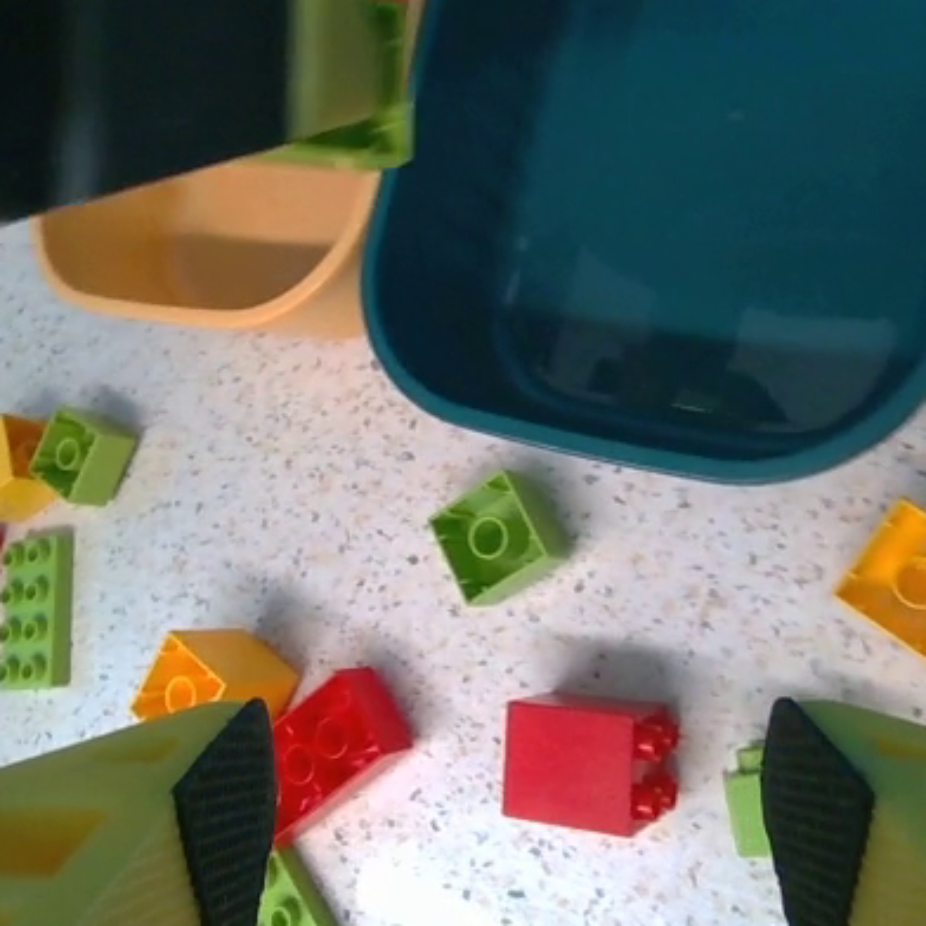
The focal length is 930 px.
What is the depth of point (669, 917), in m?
0.263
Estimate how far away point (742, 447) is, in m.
0.274
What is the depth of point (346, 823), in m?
0.316
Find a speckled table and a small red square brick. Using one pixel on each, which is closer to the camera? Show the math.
Speckled table: at (289, 466), depth ≈ 35.6 cm
Small red square brick: at (584, 757), depth ≈ 25.2 cm
Depths: 25.2 < 35.6
Closer to the camera: small red square brick
